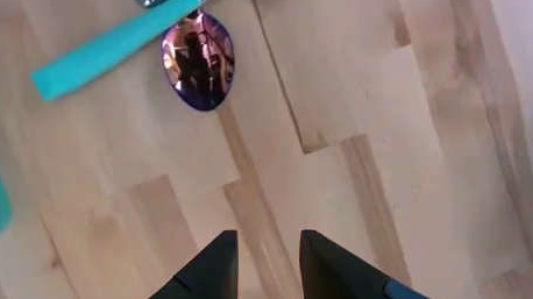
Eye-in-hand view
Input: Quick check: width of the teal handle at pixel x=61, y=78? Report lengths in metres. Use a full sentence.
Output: The true width of the teal handle at pixel x=61, y=78 is 0.018 metres.
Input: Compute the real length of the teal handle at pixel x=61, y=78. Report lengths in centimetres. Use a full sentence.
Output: The physical length of the teal handle at pixel x=61, y=78 comes to roughly 11.0 centimetres.
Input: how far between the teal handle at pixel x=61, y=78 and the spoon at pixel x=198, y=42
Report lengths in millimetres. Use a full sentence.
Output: The real-world distance between the teal handle at pixel x=61, y=78 and the spoon at pixel x=198, y=42 is approximately 84 millimetres.
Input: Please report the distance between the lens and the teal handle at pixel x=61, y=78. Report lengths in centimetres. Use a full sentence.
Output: The camera is separated from the teal handle at pixel x=61, y=78 by 22.3 centimetres.
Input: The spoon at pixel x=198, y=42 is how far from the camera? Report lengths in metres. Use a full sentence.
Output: From the lens, the spoon at pixel x=198, y=42 is about 0.215 metres away.
